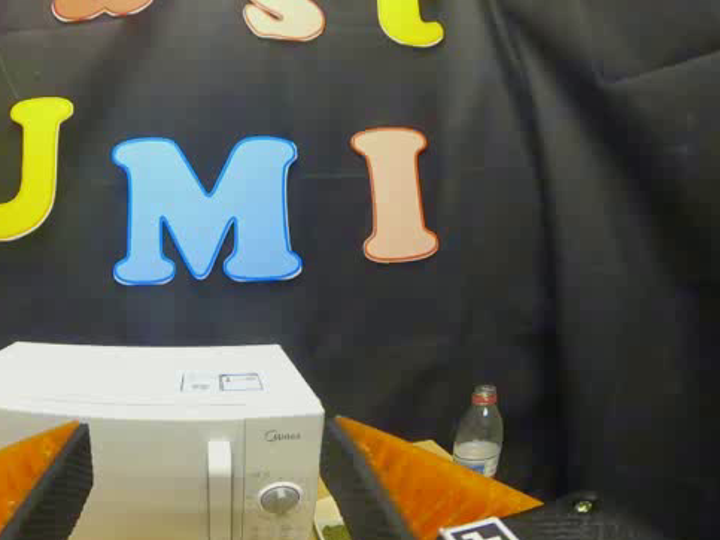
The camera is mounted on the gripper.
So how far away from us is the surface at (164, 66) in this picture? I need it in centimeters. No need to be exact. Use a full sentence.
The camera sees the surface at (164, 66) at a depth of 79 centimeters.
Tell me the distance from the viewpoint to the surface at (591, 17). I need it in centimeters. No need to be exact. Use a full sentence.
The depth of the surface at (591, 17) is 79 centimeters.
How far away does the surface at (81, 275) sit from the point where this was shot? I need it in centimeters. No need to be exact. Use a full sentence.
The surface at (81, 275) lies at roughly 76 centimeters from the camera.
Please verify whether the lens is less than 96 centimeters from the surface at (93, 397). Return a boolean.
true
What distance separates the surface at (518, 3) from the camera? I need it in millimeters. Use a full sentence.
The surface at (518, 3) sits 927 millimeters from the camera.
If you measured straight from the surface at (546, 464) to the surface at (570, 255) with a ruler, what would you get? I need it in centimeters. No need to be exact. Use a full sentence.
The real-world distance between the surface at (546, 464) and the surface at (570, 255) is approximately 50 centimeters.
